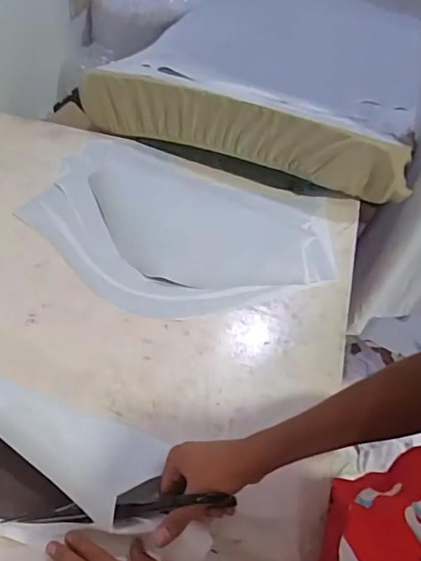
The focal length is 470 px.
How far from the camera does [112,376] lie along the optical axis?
1.993 feet

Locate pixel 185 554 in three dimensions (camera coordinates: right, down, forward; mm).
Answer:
(-27, 288, 482)

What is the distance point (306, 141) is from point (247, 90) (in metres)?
0.22

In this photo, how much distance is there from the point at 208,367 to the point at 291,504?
7.54 inches

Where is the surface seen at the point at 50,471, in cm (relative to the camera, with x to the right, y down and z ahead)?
(-17.1, 20.3, 47.4)

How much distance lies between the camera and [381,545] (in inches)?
13.75

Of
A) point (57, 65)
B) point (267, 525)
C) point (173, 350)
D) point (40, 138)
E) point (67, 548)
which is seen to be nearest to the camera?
point (67, 548)

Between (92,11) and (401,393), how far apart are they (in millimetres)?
1252

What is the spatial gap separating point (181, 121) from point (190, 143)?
4.4cm

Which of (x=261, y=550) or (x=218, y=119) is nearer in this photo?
(x=261, y=550)

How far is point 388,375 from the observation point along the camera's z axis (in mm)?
471

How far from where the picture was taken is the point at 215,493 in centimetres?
43.9

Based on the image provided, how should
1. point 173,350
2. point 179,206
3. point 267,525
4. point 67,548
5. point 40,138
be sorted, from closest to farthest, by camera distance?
point 67,548 < point 267,525 < point 173,350 < point 179,206 < point 40,138

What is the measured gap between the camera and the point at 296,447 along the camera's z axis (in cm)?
46.9

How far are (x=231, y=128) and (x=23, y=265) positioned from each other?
0.45m

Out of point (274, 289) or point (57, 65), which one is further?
point (57, 65)

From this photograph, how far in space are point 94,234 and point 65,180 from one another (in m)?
0.14

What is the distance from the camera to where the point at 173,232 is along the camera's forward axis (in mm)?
789

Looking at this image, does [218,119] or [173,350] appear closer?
[173,350]

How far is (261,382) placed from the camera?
2.045 ft

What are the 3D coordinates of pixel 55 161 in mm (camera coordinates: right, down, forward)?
(-306, -235, 901)

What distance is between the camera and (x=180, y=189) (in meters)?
0.85

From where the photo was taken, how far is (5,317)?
64.5cm
